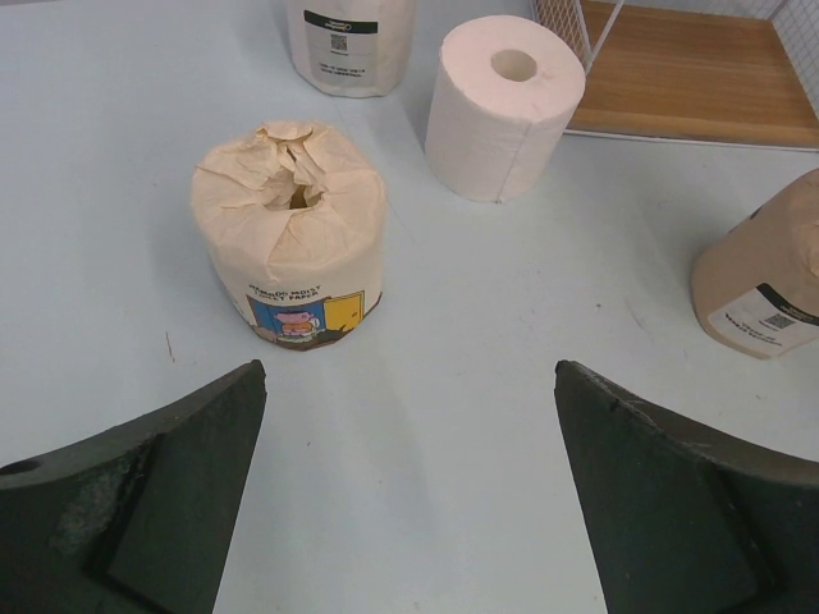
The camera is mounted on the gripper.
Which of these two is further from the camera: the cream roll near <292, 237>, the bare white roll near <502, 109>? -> the bare white roll
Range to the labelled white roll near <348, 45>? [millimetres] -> approximately 419 mm
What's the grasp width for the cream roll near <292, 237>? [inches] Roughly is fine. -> approximately 4 in
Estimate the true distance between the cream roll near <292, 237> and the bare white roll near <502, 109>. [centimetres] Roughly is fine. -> approximately 18 cm
